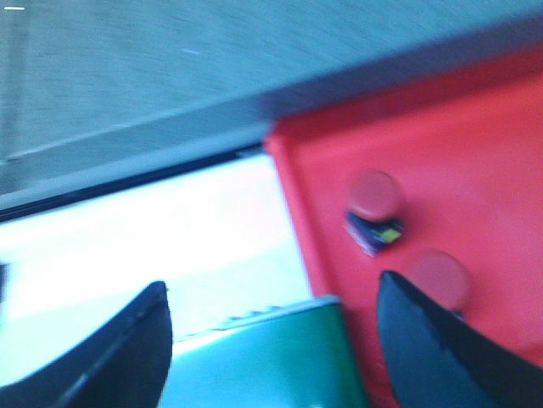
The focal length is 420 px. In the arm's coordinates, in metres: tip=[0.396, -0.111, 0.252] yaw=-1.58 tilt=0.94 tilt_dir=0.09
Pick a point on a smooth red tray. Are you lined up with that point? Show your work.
Smooth red tray: at (475, 154)
Spot straight below the gripper: (313, 392)
Error right in the image ≈ 0.152 m
Error up in the image ≈ 0.195 m
Image right, in the arm's axes = (cos(yaw), sin(yaw)) = (cos(-1.58), sin(-1.58)) = (-0.009, -1.000)
Image up, in the arm's axes = (-sin(yaw), cos(yaw)) = (1.000, -0.009)
Move = error right × image right + error up × image up = 0.152 × (-0.009, -1.000) + 0.195 × (1.000, -0.009) = (0.194, -0.154) m
Target = tip + move = (0.396, -0.111) + (0.194, -0.154) = (0.590, -0.265) m
Distance to move = √(0.194² + (-0.154)²) = 0.248 m
Lined up (within 0.02 m)? 0.248 ≥ 0.02, so no
